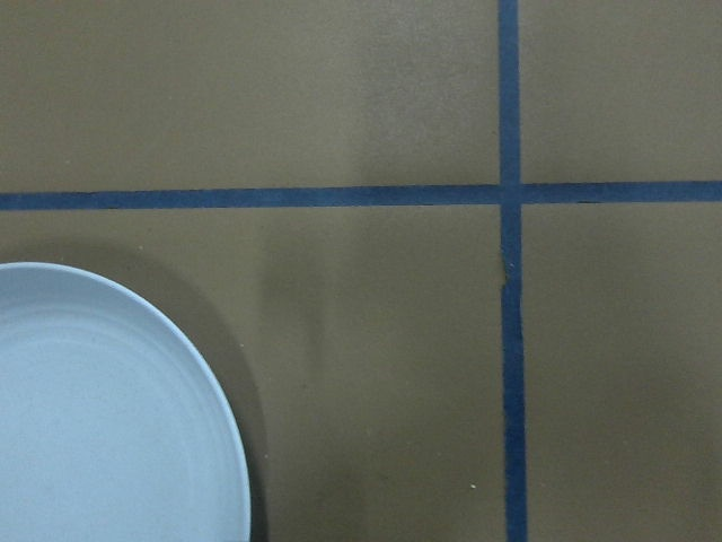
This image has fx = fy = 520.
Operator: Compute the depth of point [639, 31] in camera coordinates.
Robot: Roughly 259 millimeters from the viewpoint.
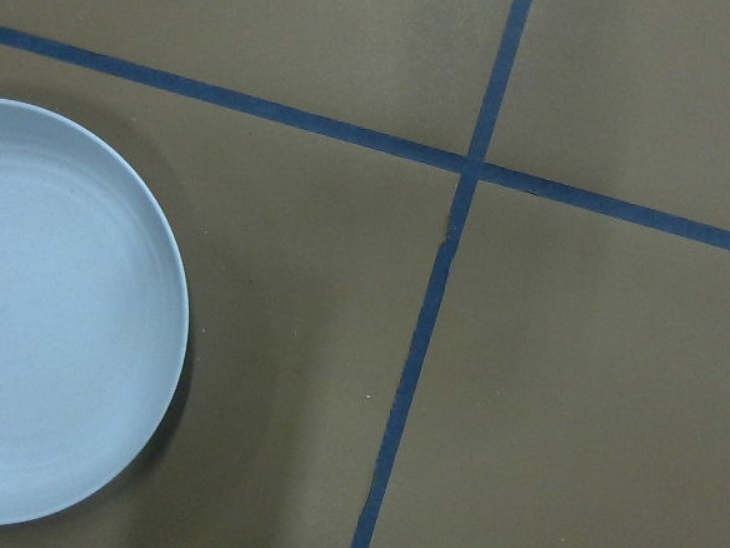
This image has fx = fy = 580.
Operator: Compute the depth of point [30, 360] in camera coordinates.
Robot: Roughly 326 millimeters from the viewpoint.
